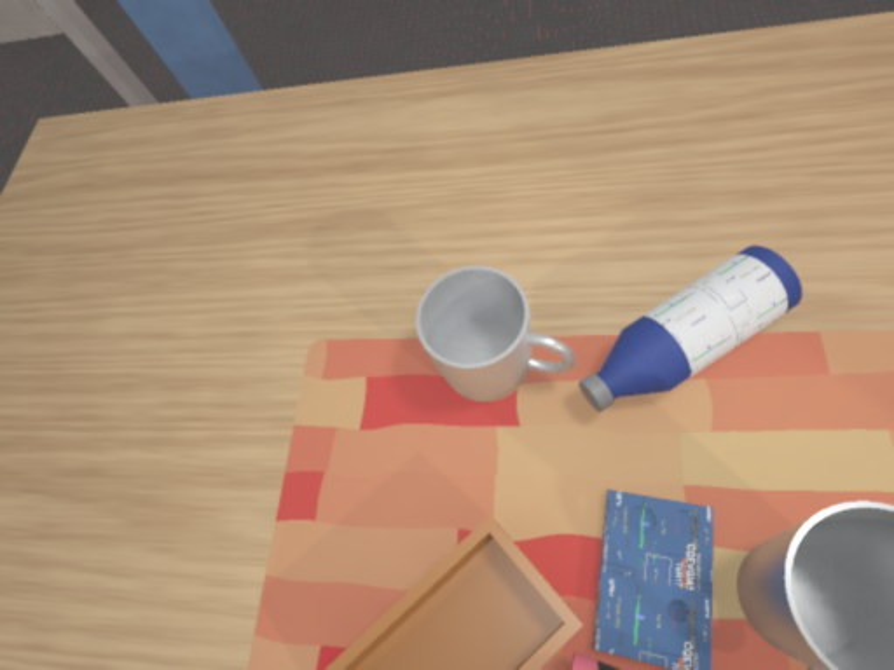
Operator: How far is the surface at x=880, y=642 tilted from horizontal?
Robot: 86°
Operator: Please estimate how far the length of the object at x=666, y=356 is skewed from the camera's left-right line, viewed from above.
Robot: 31°
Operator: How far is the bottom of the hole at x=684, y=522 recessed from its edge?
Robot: 0.3 cm
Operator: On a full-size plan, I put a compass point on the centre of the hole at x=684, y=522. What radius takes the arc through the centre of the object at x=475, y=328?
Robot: 21.1 cm
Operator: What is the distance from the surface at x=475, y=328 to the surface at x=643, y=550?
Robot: 23.5 cm
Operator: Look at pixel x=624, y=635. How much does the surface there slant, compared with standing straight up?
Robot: 90°
